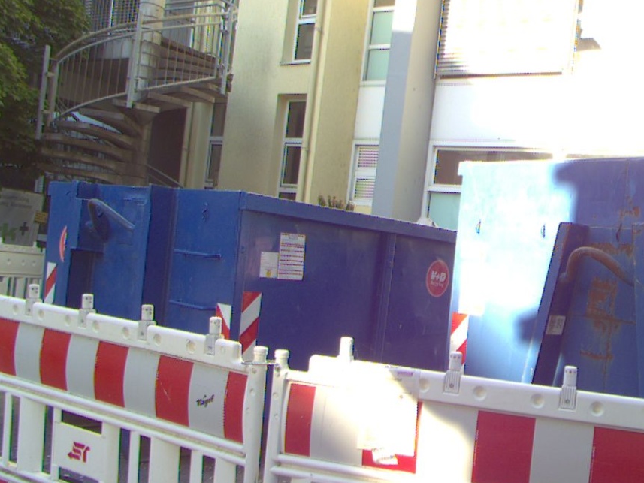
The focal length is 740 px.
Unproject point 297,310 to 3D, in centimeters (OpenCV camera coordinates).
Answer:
(-14, 44, 503)

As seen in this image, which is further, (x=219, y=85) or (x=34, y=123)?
(x=34, y=123)

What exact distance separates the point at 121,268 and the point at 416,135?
7.29 metres

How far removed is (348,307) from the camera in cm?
533

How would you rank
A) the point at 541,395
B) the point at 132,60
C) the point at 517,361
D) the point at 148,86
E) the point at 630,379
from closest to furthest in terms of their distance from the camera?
1. the point at 630,379
2. the point at 541,395
3. the point at 517,361
4. the point at 132,60
5. the point at 148,86

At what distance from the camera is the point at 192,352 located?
488 cm

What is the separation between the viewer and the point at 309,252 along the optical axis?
506 cm

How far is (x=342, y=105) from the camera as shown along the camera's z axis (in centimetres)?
1311

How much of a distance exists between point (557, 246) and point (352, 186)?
9.74m

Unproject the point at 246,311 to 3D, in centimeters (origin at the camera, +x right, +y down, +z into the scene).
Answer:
(-44, 42, 474)

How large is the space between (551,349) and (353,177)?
9.78 m

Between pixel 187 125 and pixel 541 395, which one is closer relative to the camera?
pixel 541 395

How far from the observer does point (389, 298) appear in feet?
18.3

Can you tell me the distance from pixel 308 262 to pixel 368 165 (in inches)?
328

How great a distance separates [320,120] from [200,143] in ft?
9.59

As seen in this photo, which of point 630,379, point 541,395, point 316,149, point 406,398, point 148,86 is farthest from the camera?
point 316,149

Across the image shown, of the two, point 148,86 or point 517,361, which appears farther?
point 148,86

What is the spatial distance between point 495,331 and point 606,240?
90 cm

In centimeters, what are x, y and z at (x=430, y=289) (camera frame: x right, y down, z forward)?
(87, 37, 593)

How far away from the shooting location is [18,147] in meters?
12.5

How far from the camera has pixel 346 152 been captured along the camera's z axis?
13.3 m

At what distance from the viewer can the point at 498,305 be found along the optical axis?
165 inches

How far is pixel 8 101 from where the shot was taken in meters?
11.1
